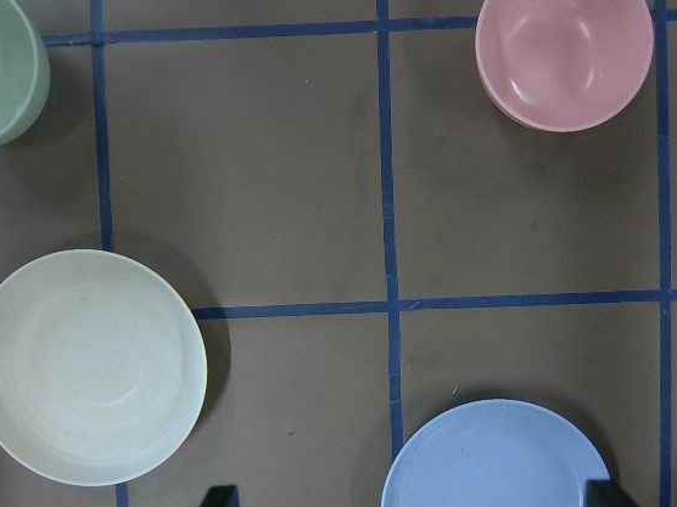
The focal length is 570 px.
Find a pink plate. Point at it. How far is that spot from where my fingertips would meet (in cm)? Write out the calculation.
Where the fingertips would meet: at (408, 496), depth ≈ 16.0 cm
Pink plate: at (563, 63), depth ≈ 47.7 cm
Forward = object depth - fingertip depth = 47.7 - 16.0 = 31.7 cm
Right of the fingertips ≈ 15.5 cm
Down from the fingertips ≈ -25.2 cm
Total distance = √(forward² + right² + down²) = √(31.7² + 15.5² + (-25.2)²) = 43.4 cm
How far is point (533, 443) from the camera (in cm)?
49.8
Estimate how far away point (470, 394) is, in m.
0.500
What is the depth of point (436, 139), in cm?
48.7
